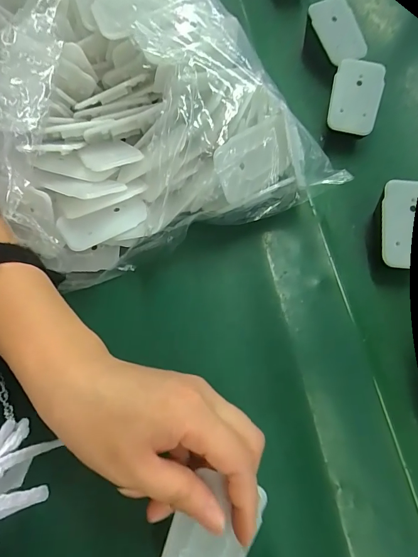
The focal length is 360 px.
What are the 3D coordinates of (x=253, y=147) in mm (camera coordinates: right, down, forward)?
(32, -93, 256)

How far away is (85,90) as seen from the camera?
1.017 ft

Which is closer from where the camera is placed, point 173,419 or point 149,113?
point 173,419

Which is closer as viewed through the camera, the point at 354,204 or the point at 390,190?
the point at 390,190

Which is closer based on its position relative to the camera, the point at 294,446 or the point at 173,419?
the point at 173,419

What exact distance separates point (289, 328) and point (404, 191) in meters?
0.14

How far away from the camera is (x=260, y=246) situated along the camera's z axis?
0.30 meters

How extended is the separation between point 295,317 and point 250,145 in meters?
0.13

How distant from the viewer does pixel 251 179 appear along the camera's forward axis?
10.43 inches

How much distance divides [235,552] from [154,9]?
0.36 m

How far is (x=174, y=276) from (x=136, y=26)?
188mm

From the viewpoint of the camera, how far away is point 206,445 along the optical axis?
0.572ft

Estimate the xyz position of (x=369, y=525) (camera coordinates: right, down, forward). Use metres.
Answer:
(0.103, 0.158, 0.230)

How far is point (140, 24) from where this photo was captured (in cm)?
25.9

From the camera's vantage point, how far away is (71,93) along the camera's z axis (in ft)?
1.02

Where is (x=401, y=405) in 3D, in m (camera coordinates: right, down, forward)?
(0.142, 0.093, 0.263)

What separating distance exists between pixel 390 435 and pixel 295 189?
0.19 meters

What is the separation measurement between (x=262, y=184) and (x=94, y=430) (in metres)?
0.20

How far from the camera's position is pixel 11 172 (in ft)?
0.81

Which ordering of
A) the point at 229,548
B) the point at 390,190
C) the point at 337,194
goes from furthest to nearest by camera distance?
the point at 337,194 → the point at 390,190 → the point at 229,548

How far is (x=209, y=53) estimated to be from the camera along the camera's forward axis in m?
0.26

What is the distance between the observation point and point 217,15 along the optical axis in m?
0.27

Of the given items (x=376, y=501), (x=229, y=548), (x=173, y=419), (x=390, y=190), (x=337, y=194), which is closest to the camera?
(x=173, y=419)
